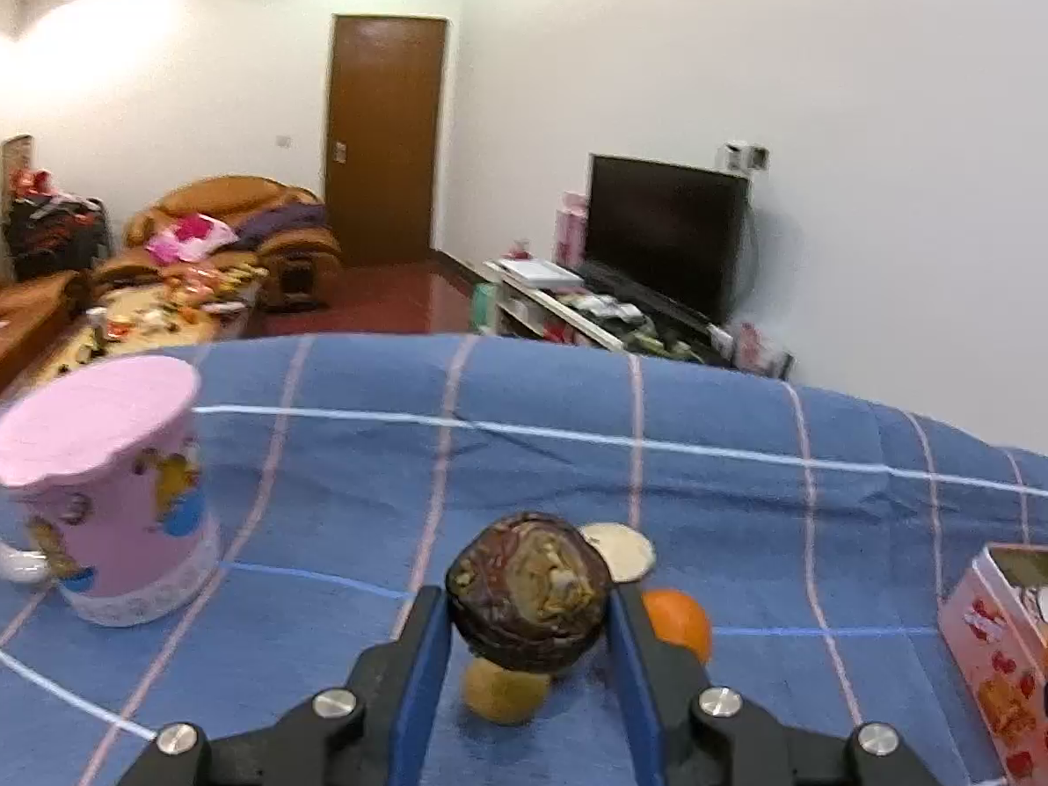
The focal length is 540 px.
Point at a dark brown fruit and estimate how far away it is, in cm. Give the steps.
Pixel: (531, 588)
Endpoints: (473, 651), (585, 540)
Apparent size = √((585 - 473)² + (651 - 540)²) = 158 px
Real size ≈ 3.5 cm
Depth = focal length · real size / apparent size = 540 · 3.5 / 158 = 12.0 cm
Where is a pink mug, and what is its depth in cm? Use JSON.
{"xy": [96, 454], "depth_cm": 13.5}
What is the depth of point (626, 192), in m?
1.662
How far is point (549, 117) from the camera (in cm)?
231.4
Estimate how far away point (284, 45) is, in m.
2.700
